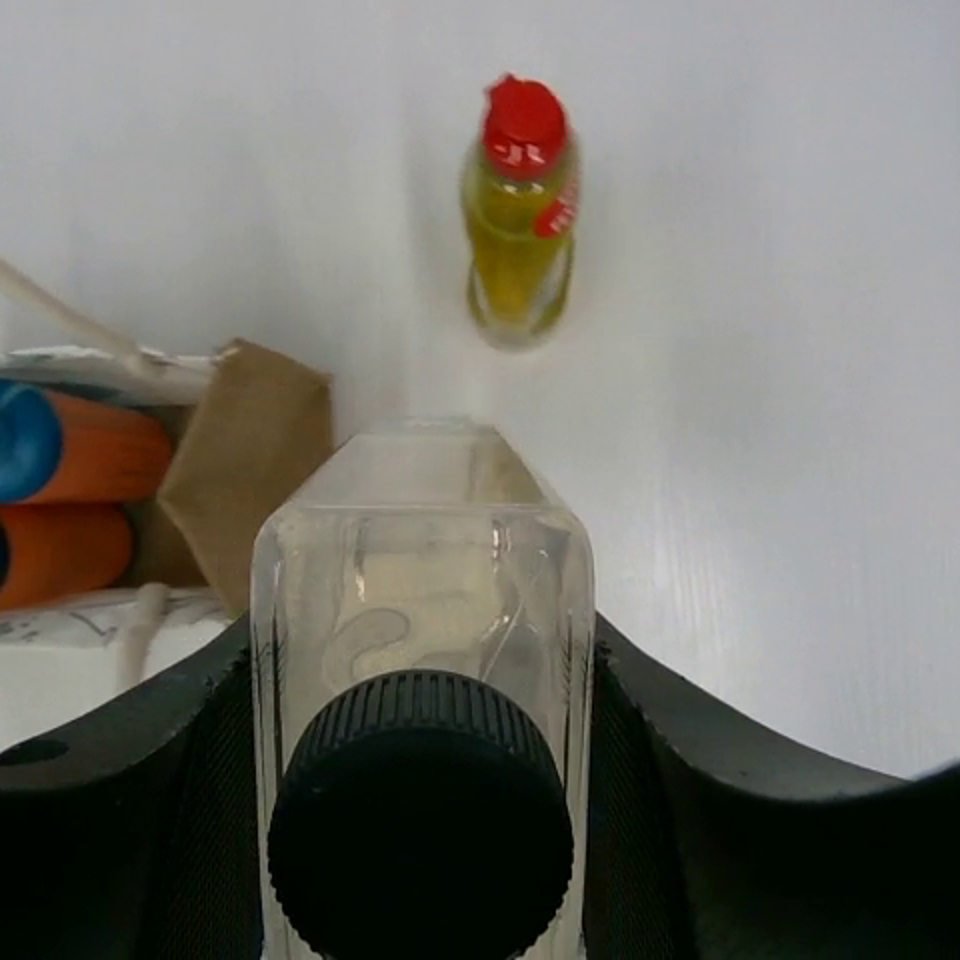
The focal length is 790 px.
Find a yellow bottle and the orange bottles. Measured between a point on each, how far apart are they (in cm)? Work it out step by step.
Yellow bottle: pixel (519, 233), depth ≈ 30.3 cm
Orange bottles: pixel (95, 451), depth ≈ 37.3 cm
Difference across the image ≈ 21.2 cm
Depth difference = 37.3 - 30.3 = 7.0 cm
Straight-line distance = √(difference across the image² + depth difference²) = √(21.2² + 7.0²) = 22.3 cm
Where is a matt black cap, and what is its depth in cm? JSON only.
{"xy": [423, 821], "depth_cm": 8.9}
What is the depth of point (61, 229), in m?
0.484
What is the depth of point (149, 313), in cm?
47.7
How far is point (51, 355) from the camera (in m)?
0.320
